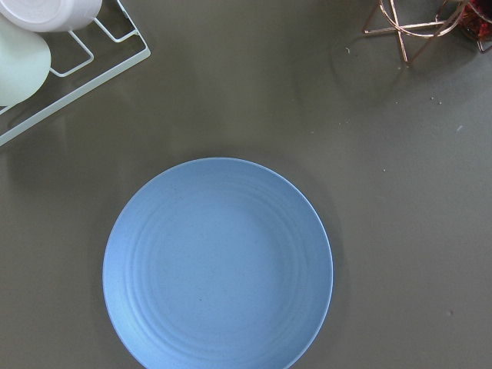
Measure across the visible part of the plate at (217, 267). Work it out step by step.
Real span ~ 22.6 cm
Edge pixels: (103, 263), (331, 263)
Span in pixels = 331 - 103 = 228 px
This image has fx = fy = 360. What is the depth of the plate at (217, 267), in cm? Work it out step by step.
Distance from the camera = focal length * real span / span in pixels = 360 * 22.6 / 228 = 35.7 cm
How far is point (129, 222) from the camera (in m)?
0.364
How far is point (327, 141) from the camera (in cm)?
39.4
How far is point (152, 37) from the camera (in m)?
0.411
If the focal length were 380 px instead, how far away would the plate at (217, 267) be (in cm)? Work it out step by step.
Distance from the camera = focal length * real span / span in pixels = 380 * 22.6 / 228 = 37.7 cm
